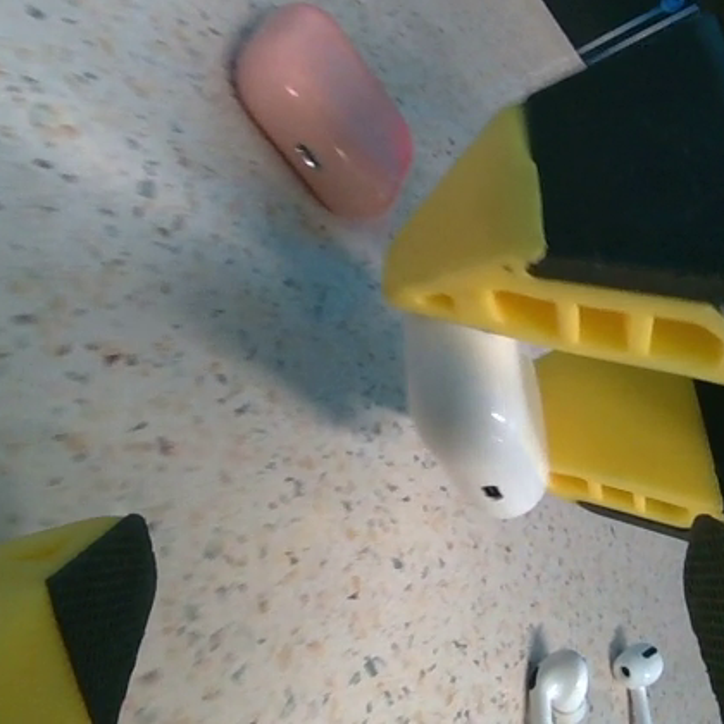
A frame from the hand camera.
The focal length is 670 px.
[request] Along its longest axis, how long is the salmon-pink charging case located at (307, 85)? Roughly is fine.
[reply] 6 centimetres
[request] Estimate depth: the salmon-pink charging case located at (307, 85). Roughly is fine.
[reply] 17 centimetres
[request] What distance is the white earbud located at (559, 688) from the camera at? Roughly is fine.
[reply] 21 centimetres
